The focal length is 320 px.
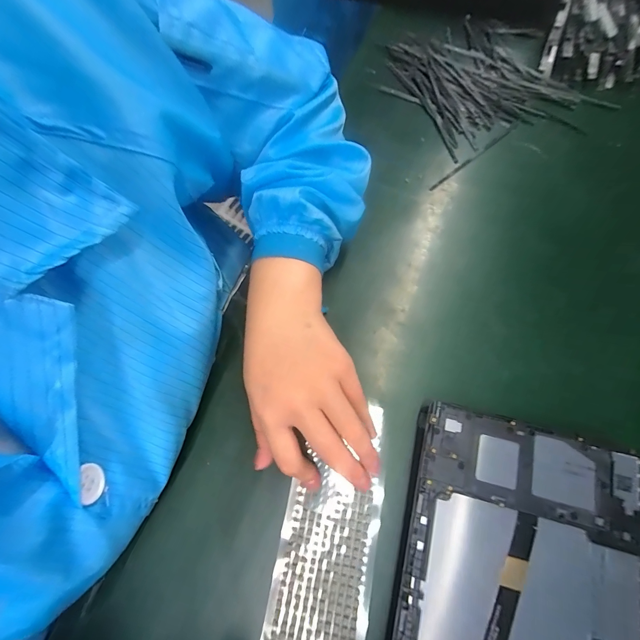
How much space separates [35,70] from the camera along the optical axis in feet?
0.457

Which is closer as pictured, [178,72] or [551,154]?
[178,72]

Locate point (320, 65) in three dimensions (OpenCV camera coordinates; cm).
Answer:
(0.1, -20.7, 26.2)

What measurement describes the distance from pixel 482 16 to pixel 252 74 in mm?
363

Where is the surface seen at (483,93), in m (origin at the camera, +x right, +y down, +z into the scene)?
(0.182, -0.252, 0.359)

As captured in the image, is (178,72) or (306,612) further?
(306,612)

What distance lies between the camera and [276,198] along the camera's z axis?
8.99 inches

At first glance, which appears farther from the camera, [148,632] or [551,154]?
[551,154]

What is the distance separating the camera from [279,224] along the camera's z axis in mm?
241

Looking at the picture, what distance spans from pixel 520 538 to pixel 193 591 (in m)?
0.245

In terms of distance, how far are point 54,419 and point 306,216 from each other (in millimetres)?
185

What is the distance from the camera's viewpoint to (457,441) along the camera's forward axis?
0.233 meters

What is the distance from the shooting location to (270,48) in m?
0.230

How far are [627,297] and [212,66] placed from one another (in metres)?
0.384

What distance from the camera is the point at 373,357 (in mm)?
277

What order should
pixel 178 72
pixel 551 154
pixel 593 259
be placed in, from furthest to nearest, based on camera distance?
1. pixel 551 154
2. pixel 593 259
3. pixel 178 72

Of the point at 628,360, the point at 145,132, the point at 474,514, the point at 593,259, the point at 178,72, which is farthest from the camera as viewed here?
the point at 593,259

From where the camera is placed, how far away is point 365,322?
0.945ft

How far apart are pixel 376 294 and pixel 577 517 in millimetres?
213

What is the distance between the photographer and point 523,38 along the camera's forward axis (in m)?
0.391

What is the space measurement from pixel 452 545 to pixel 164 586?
0.219m

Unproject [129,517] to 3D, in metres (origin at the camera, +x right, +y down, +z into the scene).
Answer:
(-0.114, 0.118, 0.194)

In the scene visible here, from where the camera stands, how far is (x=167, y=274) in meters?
0.192
